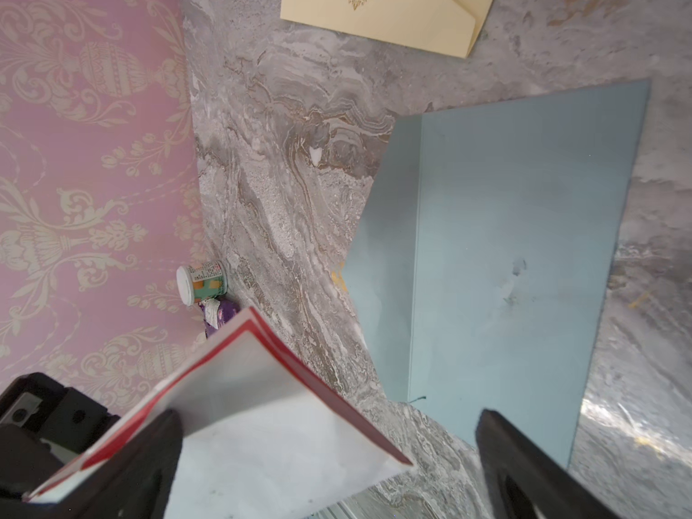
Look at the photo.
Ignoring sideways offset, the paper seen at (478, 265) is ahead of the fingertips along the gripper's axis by twelve centimetres.
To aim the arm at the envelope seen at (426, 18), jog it six centimetres to the right and thirteen centimetres up.
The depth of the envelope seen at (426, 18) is twenty centimetres.
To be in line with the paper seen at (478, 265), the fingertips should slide ten centimetres to the right.
